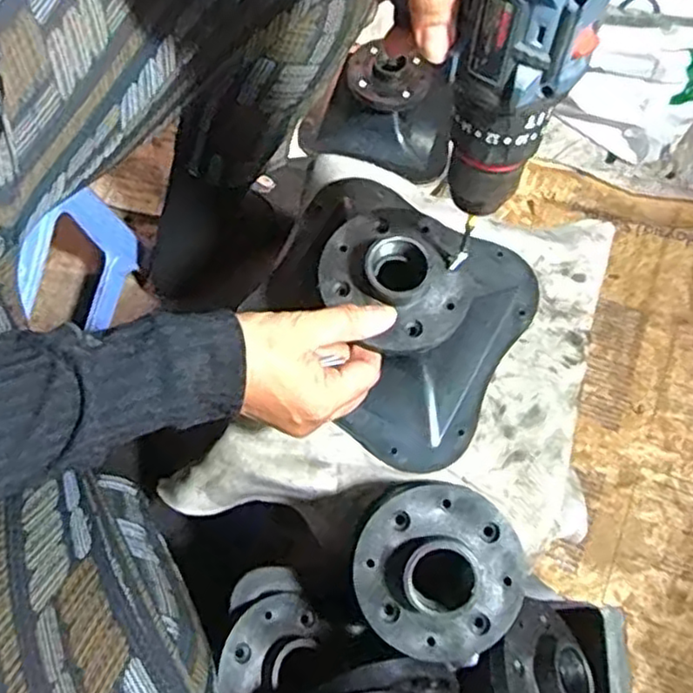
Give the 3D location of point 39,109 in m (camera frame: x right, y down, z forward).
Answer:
(-0.200, -0.155, 0.449)

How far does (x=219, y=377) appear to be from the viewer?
382mm

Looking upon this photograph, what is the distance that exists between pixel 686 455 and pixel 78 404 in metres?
0.628

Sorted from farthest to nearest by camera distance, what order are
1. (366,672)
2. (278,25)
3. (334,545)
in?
(334,545)
(278,25)
(366,672)

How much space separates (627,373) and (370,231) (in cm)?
44.1

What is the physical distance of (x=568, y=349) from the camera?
50.0 centimetres

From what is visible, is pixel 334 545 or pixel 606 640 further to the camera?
pixel 334 545

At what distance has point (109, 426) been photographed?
0.356 m

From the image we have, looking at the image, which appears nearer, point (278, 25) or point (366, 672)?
point (366, 672)

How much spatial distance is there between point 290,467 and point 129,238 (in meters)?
0.395

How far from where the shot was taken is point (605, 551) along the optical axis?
0.704m

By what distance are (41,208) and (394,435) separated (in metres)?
0.292

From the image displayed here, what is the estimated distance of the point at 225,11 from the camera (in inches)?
18.28

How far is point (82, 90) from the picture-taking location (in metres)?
0.458

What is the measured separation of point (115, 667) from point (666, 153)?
0.789m

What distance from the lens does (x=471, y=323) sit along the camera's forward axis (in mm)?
492

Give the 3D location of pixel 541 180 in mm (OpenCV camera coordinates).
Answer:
(233, -198, 825)

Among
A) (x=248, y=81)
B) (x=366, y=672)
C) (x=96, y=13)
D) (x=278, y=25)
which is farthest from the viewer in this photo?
(x=248, y=81)

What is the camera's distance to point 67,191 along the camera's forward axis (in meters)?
0.499

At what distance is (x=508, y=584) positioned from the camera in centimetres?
39.1

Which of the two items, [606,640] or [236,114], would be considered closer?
[606,640]

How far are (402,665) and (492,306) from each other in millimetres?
248

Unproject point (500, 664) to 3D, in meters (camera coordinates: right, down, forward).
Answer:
(0.092, 0.190, 0.412)
